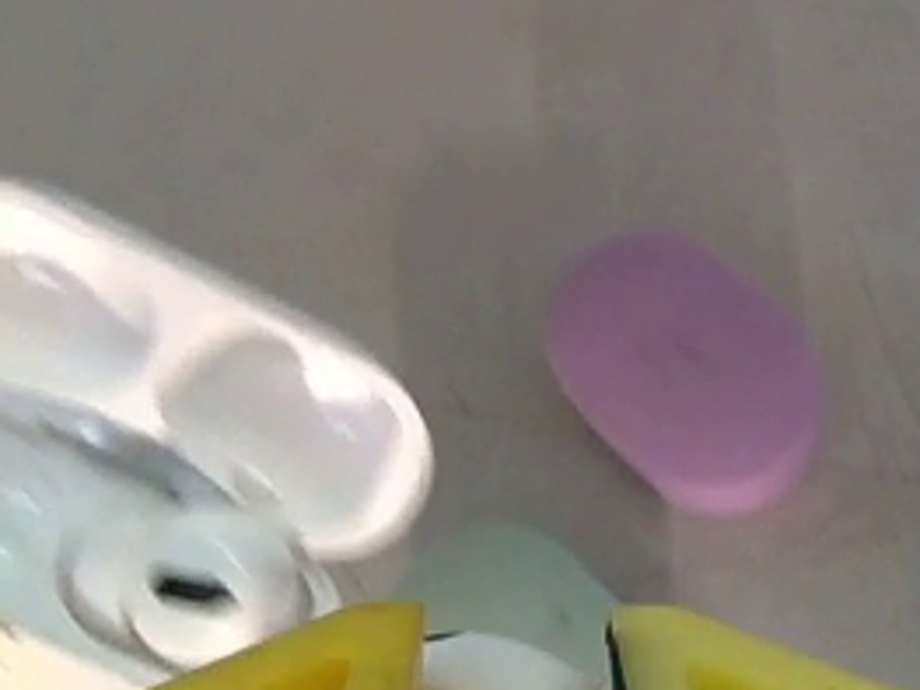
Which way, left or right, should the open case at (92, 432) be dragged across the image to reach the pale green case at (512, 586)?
right

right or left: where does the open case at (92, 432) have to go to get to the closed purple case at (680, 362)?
right

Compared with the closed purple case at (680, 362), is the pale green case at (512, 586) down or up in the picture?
down

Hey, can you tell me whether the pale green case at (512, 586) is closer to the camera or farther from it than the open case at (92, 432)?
farther

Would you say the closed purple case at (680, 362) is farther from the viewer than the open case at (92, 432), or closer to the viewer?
farther

